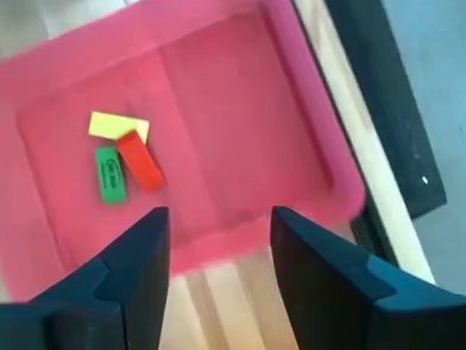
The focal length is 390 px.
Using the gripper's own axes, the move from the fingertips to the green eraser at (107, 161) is 79 millimetres left, 61 millimetres down and 206 millimetres forward.
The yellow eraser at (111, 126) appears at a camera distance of 323 millimetres.
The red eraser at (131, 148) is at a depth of 315 millimetres.
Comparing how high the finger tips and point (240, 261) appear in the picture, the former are higher.
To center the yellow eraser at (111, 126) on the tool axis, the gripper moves 76 millimetres left and 34 millimetres down.
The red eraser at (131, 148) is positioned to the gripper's left.
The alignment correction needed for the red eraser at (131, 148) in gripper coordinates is 58 millimetres left and 48 millimetres down.
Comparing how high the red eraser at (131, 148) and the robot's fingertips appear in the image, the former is higher.
